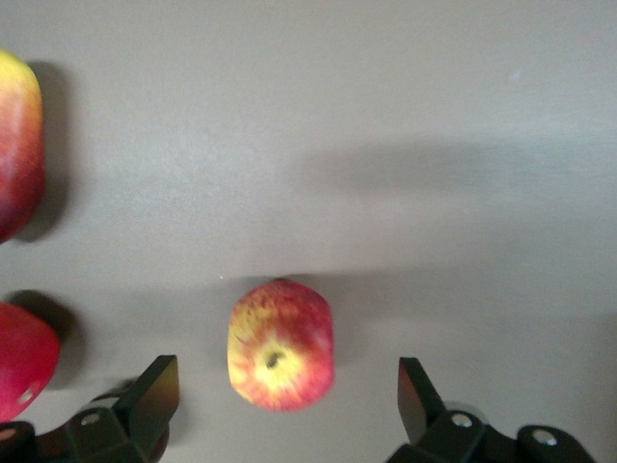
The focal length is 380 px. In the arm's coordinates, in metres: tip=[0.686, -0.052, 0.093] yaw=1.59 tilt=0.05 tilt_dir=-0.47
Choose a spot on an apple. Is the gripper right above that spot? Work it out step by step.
Apple: pixel (281, 344)
Where the gripper would land: (294, 342)
Offset right in the picture ≈ -0.007 m
Offset up in the picture ≈ -0.001 m
Picture right, in the arm's axes = (cos(yaw), sin(yaw)) = (cos(1.59), sin(1.59)) = (-0.019, 1.000)
Picture up, in the arm's axes = (-sin(yaw), cos(yaw)) = (-1.000, -0.019)
Move = offset right × picture right + offset up × picture up = -0.007 × (-0.019, 1.000) + (-0.001) × (-1.000, -0.019) = (0.001, -0.007) m
Goal = tip + move = (0.686, -0.052) + (0.001, -0.007) = (0.687, -0.059) m
Distance to move = √(0.001² + (-0.007)²) = 0.007 m
Lined up (within 0.02 m)? 0.007 < 0.02, so yes
